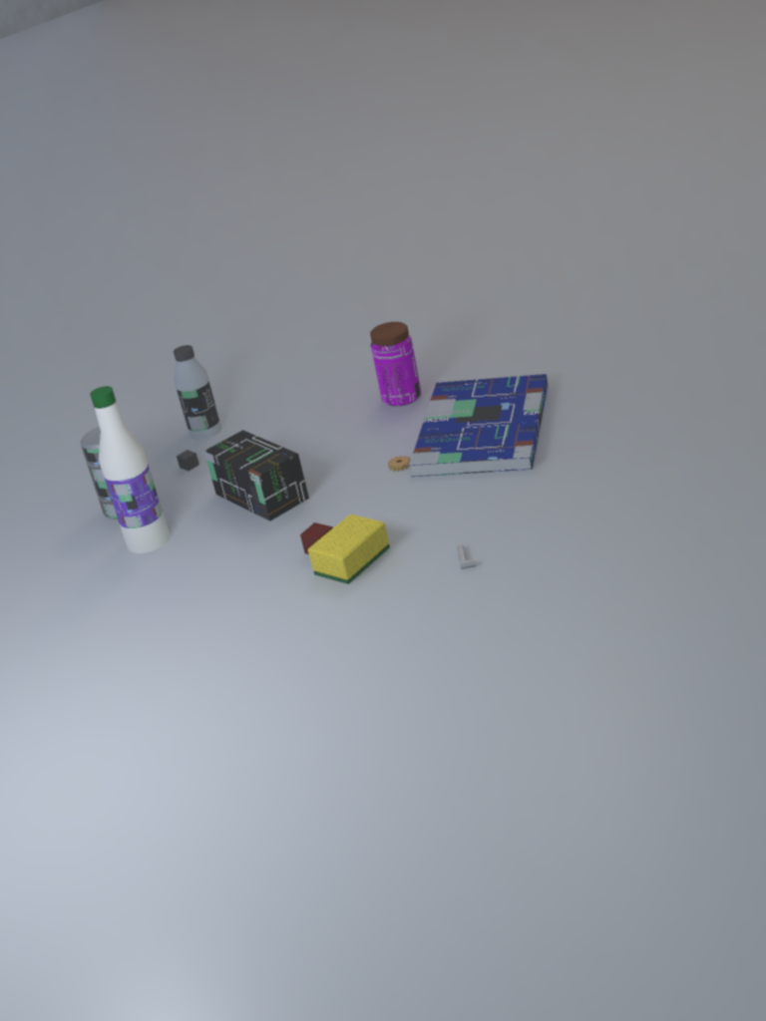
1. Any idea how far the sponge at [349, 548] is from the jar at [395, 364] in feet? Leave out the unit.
1.5
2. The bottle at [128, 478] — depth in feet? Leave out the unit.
6.1
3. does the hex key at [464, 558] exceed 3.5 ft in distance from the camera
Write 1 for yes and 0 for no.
1
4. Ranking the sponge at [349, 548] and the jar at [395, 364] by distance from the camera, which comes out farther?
jar
